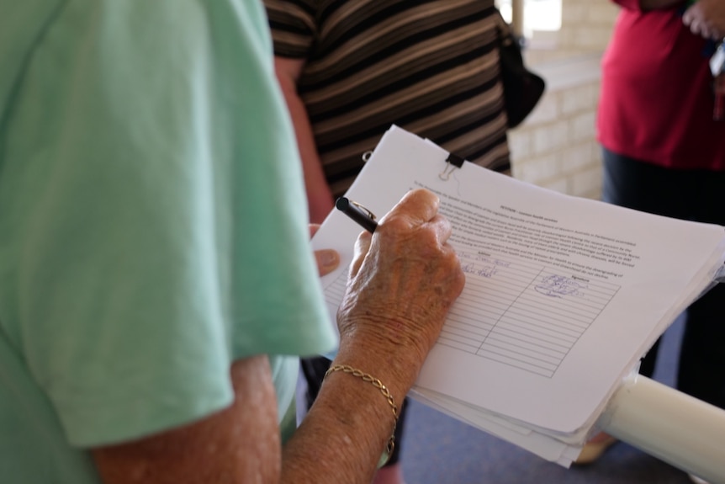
- Tell me the width of the black ballpoint pen in the real world. (Unit: cm) Number only.
= 1
- Let me know whether the gold chain bracelet exceeds 10 cm in width. Answer yes or no.
= No.
- How far is the gold chain bracelet from where the picture was taken in cm? Number only.
= 63
